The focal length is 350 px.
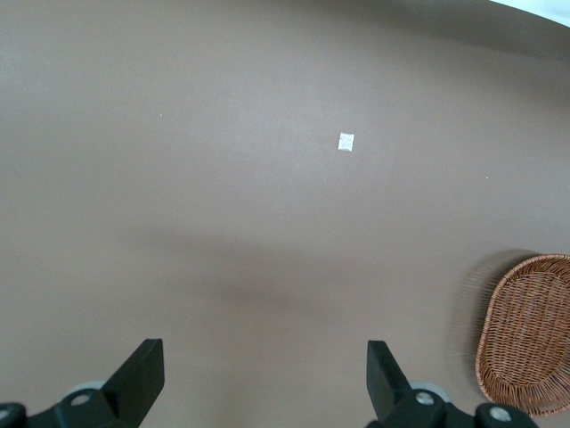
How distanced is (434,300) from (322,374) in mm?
245

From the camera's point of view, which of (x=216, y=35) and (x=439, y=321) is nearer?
(x=216, y=35)

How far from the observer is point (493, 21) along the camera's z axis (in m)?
0.564

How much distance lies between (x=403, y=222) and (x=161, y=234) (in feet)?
1.376

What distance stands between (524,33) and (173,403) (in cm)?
88.6

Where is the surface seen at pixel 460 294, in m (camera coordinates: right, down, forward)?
(0.313, 0.138, 0.624)

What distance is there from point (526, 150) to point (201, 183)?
563 mm

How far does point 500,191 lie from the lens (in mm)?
603

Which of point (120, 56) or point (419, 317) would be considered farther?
point (419, 317)

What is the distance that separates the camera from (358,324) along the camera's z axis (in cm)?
62.6

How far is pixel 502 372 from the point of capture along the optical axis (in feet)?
2.106

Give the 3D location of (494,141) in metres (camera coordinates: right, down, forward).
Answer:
(0.356, -0.133, 0.590)

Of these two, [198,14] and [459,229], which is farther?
[459,229]

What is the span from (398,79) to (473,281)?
14.92 inches

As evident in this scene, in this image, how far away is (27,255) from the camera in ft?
1.933

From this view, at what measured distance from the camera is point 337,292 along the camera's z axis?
61.8 cm

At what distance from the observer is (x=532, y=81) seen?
581 millimetres

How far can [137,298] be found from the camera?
1.983ft

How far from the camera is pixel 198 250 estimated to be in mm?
599

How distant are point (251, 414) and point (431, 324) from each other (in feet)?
1.219

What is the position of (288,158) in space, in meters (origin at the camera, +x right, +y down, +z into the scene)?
(0.001, -0.102, 0.582)
